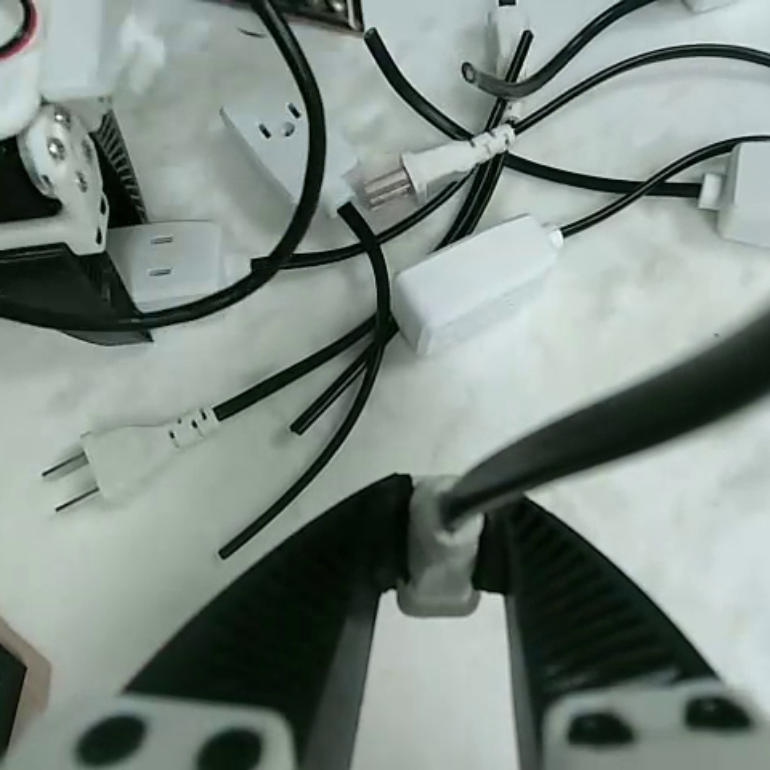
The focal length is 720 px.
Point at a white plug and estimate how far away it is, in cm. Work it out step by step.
Position in the image: (432, 563)
Opposite edges: (408, 546), (477, 550)
Apparent size = √((477 − 408)² + (550 − 546)²) = 69 px
Real size ≈ 1.2 cm
Depth = focal length × real size / apparent size = 720 × 1.2 / 69 = 12.5 cm
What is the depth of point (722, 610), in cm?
20.6
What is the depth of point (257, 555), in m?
0.22
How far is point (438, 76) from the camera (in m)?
0.26
